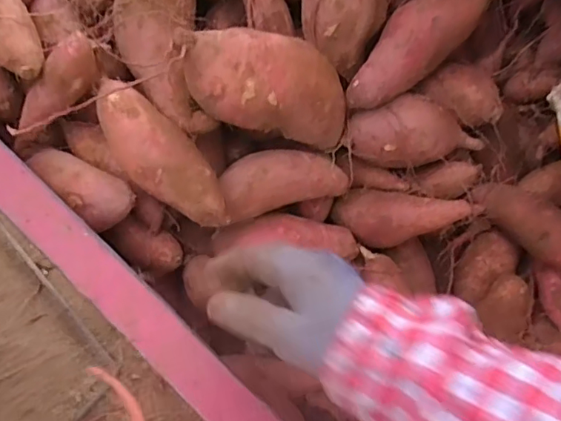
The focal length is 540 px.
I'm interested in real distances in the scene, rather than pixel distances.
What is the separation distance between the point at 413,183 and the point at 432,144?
0.052 meters

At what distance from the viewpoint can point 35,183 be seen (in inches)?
16.28

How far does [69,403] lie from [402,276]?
3.046 ft

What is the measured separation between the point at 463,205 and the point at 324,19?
8.49 inches

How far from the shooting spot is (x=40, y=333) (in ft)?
3.949

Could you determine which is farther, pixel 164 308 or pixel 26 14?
pixel 26 14

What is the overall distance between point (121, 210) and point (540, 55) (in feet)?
1.444

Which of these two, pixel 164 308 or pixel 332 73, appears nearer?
pixel 164 308

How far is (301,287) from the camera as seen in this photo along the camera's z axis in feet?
1.062

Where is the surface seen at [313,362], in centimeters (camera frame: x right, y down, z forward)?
(1.9, 8.9, 31.5)

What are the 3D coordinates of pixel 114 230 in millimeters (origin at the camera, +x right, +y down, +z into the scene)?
(-157, 19, 511)

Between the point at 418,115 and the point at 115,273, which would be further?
the point at 418,115

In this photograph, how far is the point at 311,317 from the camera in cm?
31.9

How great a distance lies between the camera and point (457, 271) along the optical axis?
0.565m

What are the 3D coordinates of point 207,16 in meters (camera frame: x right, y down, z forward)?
(-0.078, -0.205, 0.572)

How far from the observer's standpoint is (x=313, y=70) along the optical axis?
46.3cm

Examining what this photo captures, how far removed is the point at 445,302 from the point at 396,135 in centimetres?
22.6

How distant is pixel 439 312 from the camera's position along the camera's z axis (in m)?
0.317

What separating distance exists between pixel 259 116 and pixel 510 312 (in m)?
0.298

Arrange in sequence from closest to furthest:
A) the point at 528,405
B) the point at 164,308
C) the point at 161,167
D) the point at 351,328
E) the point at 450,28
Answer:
the point at 528,405 < the point at 351,328 < the point at 164,308 < the point at 161,167 < the point at 450,28

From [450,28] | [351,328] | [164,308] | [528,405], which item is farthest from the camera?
[450,28]

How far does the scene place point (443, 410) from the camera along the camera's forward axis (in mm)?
281

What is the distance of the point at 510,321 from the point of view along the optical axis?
20.08 inches
